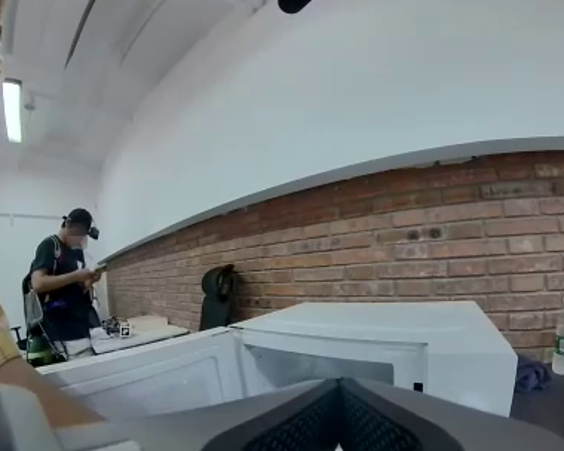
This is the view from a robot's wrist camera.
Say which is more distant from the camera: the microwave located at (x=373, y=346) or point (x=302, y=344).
Point (x=302, y=344) is more distant.

